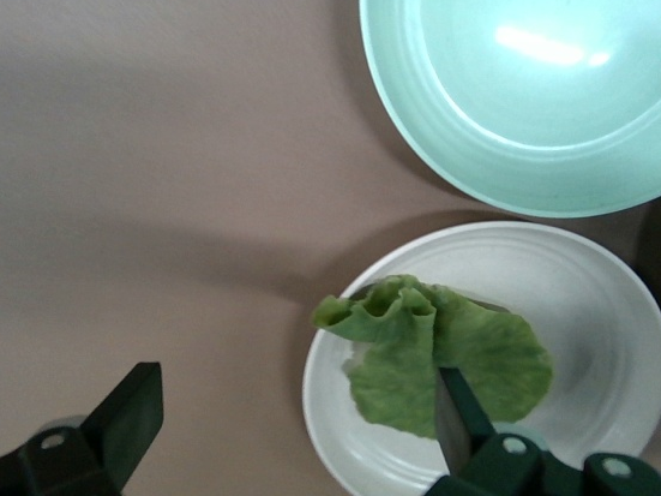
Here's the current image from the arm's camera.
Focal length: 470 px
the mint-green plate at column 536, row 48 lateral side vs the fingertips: right
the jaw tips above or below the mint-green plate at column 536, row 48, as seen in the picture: below
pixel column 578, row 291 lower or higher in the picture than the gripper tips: higher
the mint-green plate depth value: 218 mm
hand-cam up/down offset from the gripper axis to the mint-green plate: up: 135 mm
